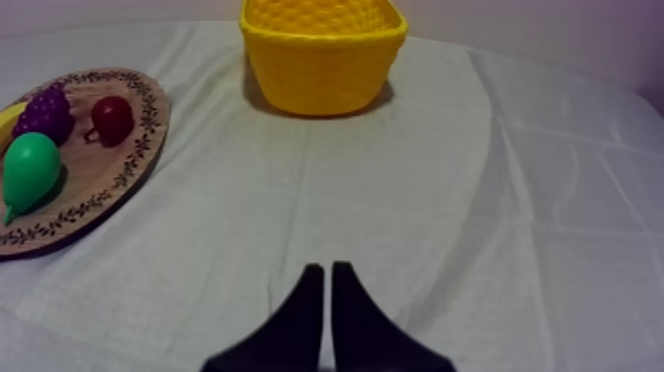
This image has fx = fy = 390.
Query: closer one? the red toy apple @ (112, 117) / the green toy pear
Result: The green toy pear
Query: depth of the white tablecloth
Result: 34.9 cm
